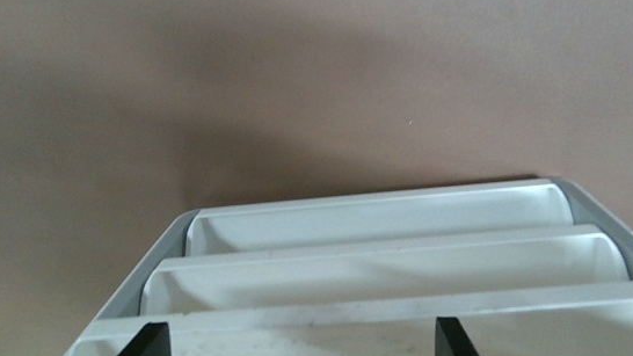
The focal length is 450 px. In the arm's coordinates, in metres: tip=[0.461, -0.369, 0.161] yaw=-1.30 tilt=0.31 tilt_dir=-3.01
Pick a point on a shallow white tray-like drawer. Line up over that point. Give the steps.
Shallow white tray-like drawer: at (543, 258)
Going straight down, the gripper lands at: (328, 157)
Gap right in the picture ≈ 0.118 m
Gap up in the picture ≈ -0.020 m
Picture right, in the arm's axes = (cos(yaw), sin(yaw)) = (cos(-1.30), sin(-1.30)) = (0.267, -0.964)
Picture up, in the arm's axes = (-sin(yaw), cos(yaw)) = (0.964, 0.267)
Move = gap right * picture right + gap up * picture up = 0.118 * (0.267, -0.964) + (-0.020) * (0.964, 0.267) = (0.012, -0.119) m
Goal = tip + move = (0.461, -0.369) + (0.012, -0.119) = (0.473, -0.488) m
Length of the move = sqrt(0.012^2 + (-0.119)^2) = 0.120 m
Lined up before moving (within 0.02 m)? 0.120 >= 0.02, so no
